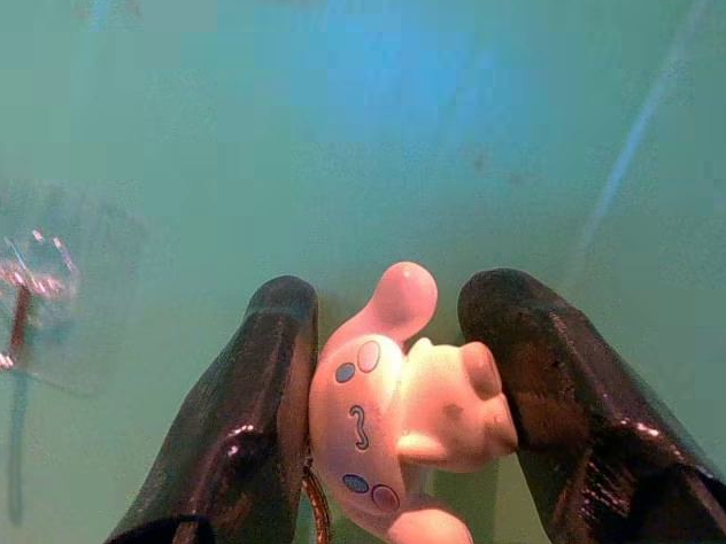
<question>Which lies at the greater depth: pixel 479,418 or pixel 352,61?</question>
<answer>Pixel 352,61 is more distant.</answer>
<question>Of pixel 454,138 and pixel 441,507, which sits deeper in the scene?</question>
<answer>Pixel 454,138 is further away.</answer>
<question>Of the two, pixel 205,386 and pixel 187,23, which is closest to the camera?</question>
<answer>The nearer one is pixel 205,386.</answer>
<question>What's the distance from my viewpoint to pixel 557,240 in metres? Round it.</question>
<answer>Roughly 0.11 m.</answer>
